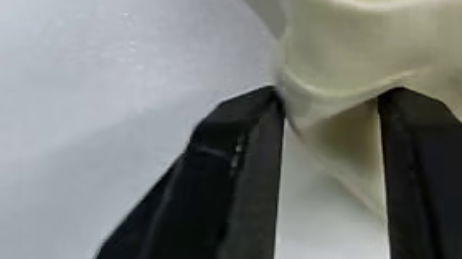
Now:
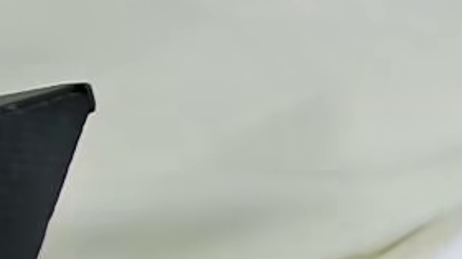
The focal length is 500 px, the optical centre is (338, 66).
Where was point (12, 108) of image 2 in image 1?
on the gripper
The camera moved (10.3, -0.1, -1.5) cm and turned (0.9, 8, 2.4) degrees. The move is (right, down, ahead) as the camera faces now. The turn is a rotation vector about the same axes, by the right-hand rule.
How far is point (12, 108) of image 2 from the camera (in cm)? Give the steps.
In image 1: it moves with the camera, so can't triangulate
Estimated depth ≈ 7.8 cm
